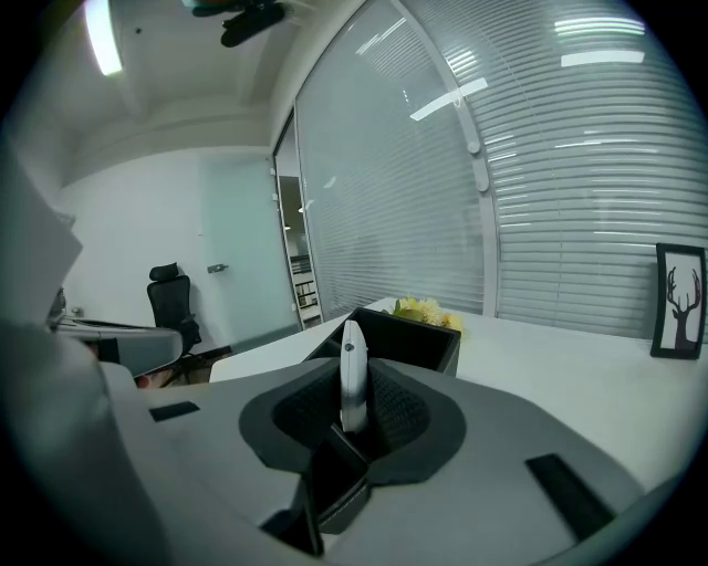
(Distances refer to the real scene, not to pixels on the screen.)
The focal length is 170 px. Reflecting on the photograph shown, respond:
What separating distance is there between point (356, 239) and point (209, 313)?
2.005m

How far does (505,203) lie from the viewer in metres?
0.315

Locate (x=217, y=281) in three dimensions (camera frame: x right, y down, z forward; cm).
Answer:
(-163.1, 1.9, 162.5)

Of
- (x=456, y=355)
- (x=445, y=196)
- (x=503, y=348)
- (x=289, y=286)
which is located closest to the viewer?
(x=456, y=355)

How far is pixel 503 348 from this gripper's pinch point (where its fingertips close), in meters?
0.351

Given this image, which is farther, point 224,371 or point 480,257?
point 480,257

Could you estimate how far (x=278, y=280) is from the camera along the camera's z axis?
2066 millimetres

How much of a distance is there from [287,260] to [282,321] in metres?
0.831

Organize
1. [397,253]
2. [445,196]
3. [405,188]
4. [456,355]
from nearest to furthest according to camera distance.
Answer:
[456,355]
[445,196]
[405,188]
[397,253]

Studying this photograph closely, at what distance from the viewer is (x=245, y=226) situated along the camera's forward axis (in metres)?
1.745

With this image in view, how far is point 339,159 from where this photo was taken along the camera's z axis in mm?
772

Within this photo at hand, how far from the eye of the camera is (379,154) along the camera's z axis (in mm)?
569

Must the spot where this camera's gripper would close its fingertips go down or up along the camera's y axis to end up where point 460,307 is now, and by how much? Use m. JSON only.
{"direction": "down", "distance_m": 0.037}

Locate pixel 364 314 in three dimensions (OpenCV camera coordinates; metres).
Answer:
(0.010, 0.045, 0.215)

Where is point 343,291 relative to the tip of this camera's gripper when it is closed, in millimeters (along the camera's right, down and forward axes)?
(-76, 19, 931)

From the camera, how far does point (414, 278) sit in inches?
23.65

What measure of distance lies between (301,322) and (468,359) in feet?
7.590

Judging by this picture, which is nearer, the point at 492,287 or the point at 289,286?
the point at 492,287

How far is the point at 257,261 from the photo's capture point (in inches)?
74.15

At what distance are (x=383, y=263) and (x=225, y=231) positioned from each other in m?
1.948

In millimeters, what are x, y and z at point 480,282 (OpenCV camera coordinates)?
(353, 8, 413)

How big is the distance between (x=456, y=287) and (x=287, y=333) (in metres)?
2.261

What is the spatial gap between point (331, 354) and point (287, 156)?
2502 millimetres

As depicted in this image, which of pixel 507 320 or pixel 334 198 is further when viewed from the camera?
pixel 334 198

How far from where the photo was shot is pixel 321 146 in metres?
0.866

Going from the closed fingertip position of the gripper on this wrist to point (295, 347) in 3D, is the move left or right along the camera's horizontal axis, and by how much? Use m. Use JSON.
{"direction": "left", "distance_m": 0.161}

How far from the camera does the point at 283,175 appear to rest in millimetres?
2005
